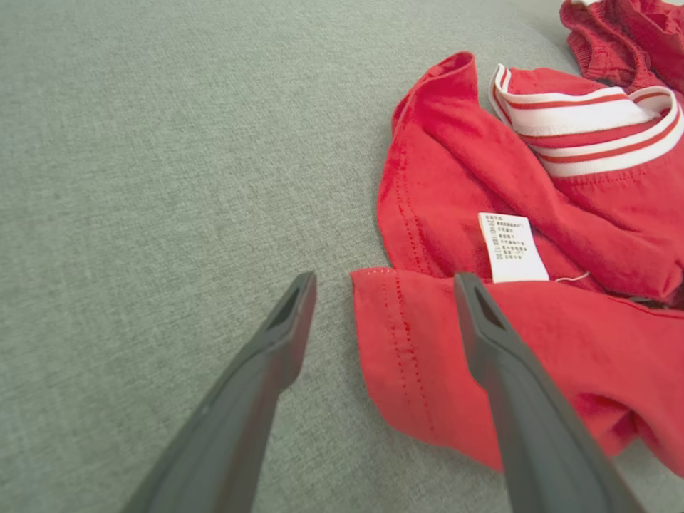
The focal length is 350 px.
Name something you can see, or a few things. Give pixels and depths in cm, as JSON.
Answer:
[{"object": "care label", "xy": [511, 248], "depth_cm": 12.8}]

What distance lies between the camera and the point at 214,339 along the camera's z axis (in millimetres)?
116

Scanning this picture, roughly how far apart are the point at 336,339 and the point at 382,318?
0.019 m

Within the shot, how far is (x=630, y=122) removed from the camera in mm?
150

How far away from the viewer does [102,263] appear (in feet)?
0.397

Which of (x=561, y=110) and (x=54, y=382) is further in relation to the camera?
(x=561, y=110)

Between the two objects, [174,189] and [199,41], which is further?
[199,41]

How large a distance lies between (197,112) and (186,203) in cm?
5.2

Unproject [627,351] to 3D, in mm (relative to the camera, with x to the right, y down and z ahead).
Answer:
(101, 34, 112)

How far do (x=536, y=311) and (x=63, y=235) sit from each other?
0.535 ft

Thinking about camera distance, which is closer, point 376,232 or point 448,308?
point 448,308

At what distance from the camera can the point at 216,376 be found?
0.111 m

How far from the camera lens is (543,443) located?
5.5 centimetres

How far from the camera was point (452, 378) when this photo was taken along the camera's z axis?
0.106 meters

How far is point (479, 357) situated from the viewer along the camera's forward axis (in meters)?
0.077

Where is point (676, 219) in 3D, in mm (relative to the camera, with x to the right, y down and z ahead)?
(151, -17, 138)

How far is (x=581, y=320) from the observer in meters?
0.113

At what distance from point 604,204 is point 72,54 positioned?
10.36 inches
